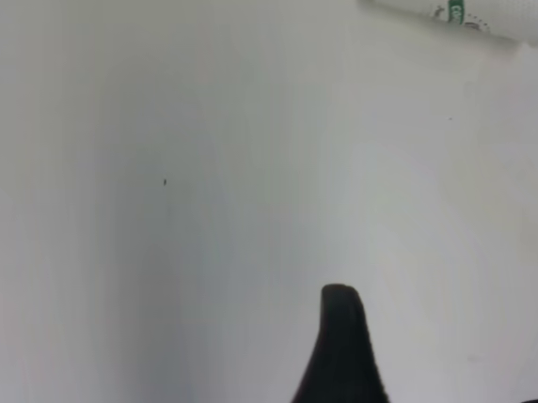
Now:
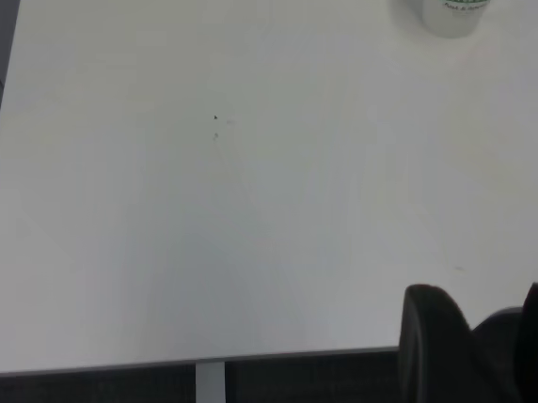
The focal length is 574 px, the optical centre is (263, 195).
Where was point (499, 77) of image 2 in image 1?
[518, 85]
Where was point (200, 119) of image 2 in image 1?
[143, 188]
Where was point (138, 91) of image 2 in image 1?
[55, 153]
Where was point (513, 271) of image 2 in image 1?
[523, 353]
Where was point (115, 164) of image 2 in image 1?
[48, 264]
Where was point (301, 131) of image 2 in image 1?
[271, 192]
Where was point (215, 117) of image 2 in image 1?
[162, 183]
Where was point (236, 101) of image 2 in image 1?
[185, 156]
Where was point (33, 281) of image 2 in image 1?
out of view
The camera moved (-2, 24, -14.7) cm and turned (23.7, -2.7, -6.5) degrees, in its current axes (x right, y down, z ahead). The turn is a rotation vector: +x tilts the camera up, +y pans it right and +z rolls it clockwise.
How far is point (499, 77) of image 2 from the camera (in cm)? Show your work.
Same point in image 1: (518, 85)
Lens distortion: small
With the camera's turn undone = (518, 85) rotated by (-23.7, 2.7, 6.5) degrees = (554, 359)
Shift in y = 359 - 77 = 282 px
Pixels from centre = 359 - 195 = 164 px
Depth = (focal length * move down - pixels from centre * move ahead) / shift = (574 * 24 - 164 * (-14.7)) / 282 = (13776 - (-2410.8)) / 282 = 16186.8 / 282 = 57.4 cm
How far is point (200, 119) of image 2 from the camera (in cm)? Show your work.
Same point in image 1: (143, 188)
Lens distortion: small
With the camera's turn undone = (143, 188) rotated by (-23.7, 2.7, 6.5) degrees = (150, 423)
Shift in y = 423 - 119 = 304 px
Pixels from centre = 423 - 195 = 228 px
Depth = (focal length * move down - pixels from centre * move ahead) / shift = (574 * 24 - 228 * (-14.7)) / 304 = (13776 - (-3351.6)) / 304 = 17127.6 / 304 = 56.3 cm
